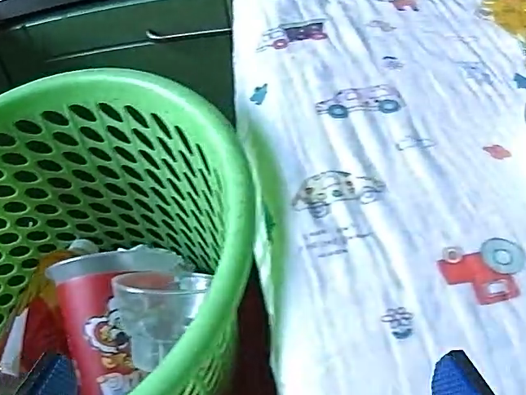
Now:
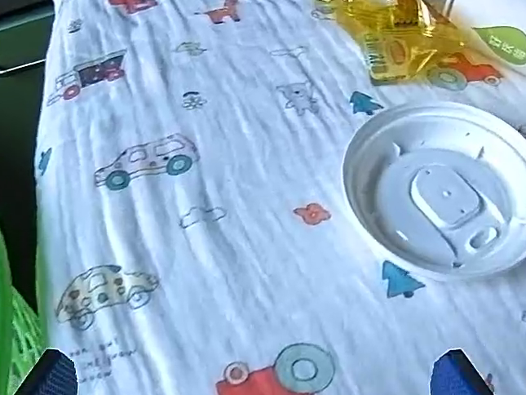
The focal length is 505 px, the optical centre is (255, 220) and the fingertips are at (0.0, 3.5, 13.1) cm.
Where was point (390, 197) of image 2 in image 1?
out of view
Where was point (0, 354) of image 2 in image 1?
[246, 231]
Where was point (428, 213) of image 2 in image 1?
out of view
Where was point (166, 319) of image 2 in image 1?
[395, 212]
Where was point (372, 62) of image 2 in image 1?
out of view
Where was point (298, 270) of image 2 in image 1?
[491, 188]
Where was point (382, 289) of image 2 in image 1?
out of view
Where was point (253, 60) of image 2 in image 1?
[434, 41]
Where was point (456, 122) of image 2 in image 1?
out of view
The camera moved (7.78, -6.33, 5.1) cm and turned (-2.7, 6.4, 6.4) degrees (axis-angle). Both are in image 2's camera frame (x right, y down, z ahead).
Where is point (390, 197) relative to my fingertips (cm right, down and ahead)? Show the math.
Same point in image 1: out of view, so can't triangulate
Estimated depth ≈ 22.4 cm
Right of the camera ≈ 6.2 cm
Down from the camera ≈ -1.0 cm
Offset = (right, down, depth) − fingertips = (6.2, -1.0, 22.4) − (0.0, 3.5, 13.1) = (6.2, -4.5, 9.3) cm
Between the fingers? no
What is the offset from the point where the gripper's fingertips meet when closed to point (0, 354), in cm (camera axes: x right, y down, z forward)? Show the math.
Same point in image 1: (246, 231)
Lens distortion: too large to triangulate
Estimated depth ≈ 18.9 cm
Right of the camera ≈ -10.8 cm
Down from the camera ≈ 5.7 cm
Offset = (right, down, depth) − fingertips = (-10.8, 5.7, 18.9) − (0.0, 3.5, 13.1) = (-10.8, 2.2, 5.8) cm
Between the fingers? no
